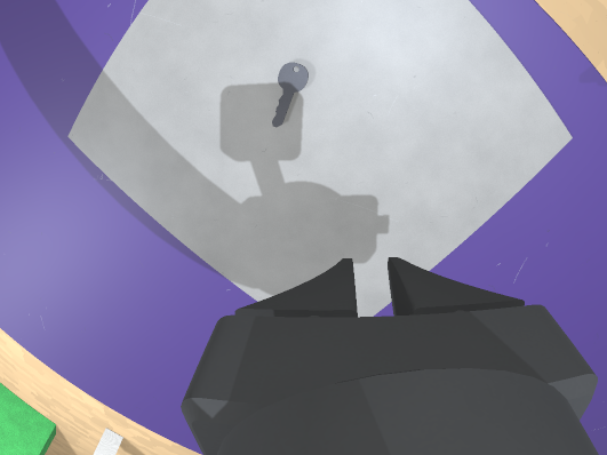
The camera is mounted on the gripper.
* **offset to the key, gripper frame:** 0.044 metres left, 0.064 metres up, 0.112 metres forward
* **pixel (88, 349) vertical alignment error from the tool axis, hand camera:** 0.195 metres down
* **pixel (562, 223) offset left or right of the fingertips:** 0.173 metres right
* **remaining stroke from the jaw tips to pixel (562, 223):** 0.122 metres
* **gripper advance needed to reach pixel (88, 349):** 0.129 metres
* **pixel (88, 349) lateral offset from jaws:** 0.304 metres left
